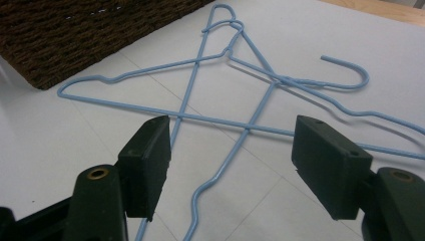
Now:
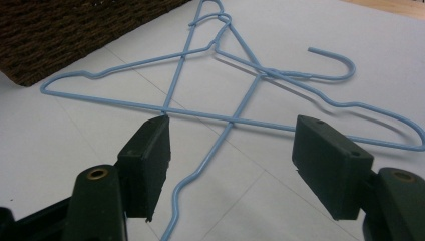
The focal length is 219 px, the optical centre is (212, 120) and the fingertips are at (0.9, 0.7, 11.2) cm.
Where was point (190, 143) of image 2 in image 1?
[208, 148]
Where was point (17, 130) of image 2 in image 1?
[36, 132]
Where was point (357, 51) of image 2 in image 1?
[370, 60]
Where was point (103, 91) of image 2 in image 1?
[119, 96]
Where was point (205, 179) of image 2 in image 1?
[224, 184]
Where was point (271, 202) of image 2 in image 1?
[288, 209]
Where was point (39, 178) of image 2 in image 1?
[59, 180]
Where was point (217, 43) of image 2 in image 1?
[231, 50]
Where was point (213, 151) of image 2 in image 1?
[230, 157]
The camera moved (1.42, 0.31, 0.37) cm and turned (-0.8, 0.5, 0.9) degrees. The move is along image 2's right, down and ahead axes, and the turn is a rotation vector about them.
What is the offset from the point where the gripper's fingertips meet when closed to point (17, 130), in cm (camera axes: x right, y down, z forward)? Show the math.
In image 1: (36, 132)
Lens distortion: small
Corrected for the turn = (36, 132) rotated by (0.8, -0.5, -0.9) degrees = (33, 132)
Shift in x = 33 - 17 = 16 px
Pixels from centre = 33 - 212 = -179 px
Depth = (focal length * move right - pixels from centre * move ahead) / shift = (219 * 1.42 - (-179) * 0.37) / 16 = (310.98 - (-66.23)) / 16 = 377.21 / 16 = 23.6 cm
Right of the camera ≈ -21.2 cm
Down from the camera ≈ 1.1 cm
Offset = (right, down, depth) - fingertips = (-21.2, 1.1, 23.6) - (0.9, 0.7, 11.2) = (-22.1, 0.4, 12.4) cm
Between the fingers? no
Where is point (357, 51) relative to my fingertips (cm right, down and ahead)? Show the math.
In image 1: (370, 60)
Lens distortion: small
Corrected for the turn = (370, 60) rotated by (0.8, -0.5, -0.9) degrees = (367, 55)
Shift in x = 367 - 357 = 10 px
Pixels from centre = 367 - 212 = 155 px
Depth = (focal length * move right - pixels from centre * move ahead) / shift = (219 * 1.42 - 155 * 0.37) / 10 = (310.98 - 57.35) / 10 = 253.63 / 10 = 25.4 cm
Right of the camera ≈ 17.1 cm
Down from the camera ≈ -8.0 cm
Offset = (right, down, depth) - fingertips = (17.1, -8.0, 25.4) - (0.9, 0.7, 11.2) = (16.2, -8.7, 14.2) cm
Between the fingers? no
